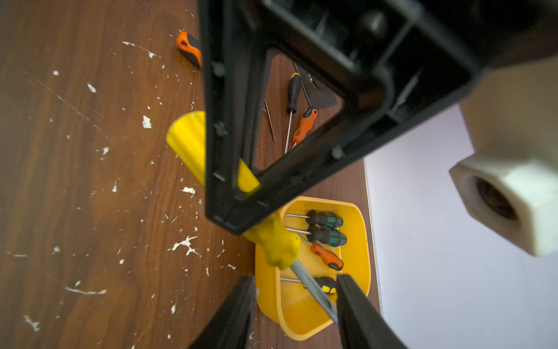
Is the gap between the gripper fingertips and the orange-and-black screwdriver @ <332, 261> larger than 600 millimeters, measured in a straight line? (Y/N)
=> N
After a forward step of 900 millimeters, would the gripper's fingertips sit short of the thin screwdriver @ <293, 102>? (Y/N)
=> N
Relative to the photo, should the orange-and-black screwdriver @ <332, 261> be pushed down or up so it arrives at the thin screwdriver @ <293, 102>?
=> up
